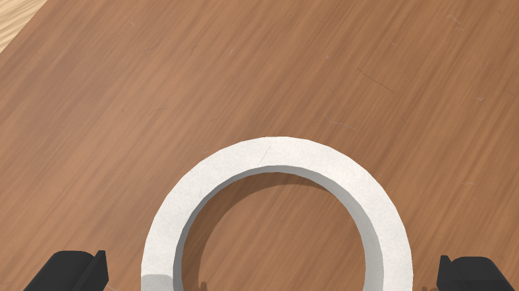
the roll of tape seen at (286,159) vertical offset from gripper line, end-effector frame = 0.6 centimetres up
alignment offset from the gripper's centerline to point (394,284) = 4.3 centimetres right, 3.5 centimetres down
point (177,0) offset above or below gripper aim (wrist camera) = 6.1 centimetres up
